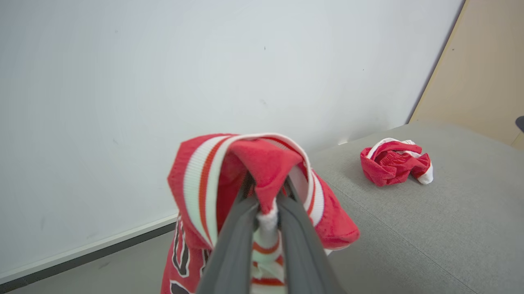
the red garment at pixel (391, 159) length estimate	17.4 cm
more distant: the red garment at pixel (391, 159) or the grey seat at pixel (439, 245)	the red garment
